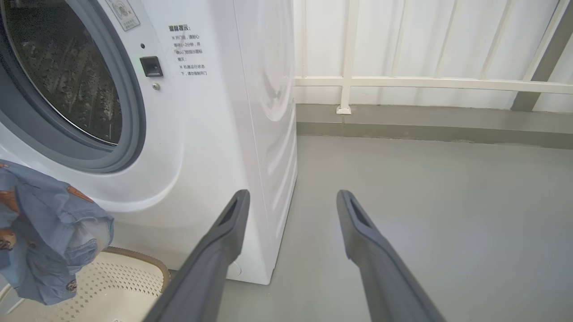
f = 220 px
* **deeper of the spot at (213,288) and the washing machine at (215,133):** The washing machine at (215,133)
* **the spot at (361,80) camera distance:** 91.1 cm
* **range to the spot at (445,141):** 90.9 cm
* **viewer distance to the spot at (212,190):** 30.8 cm
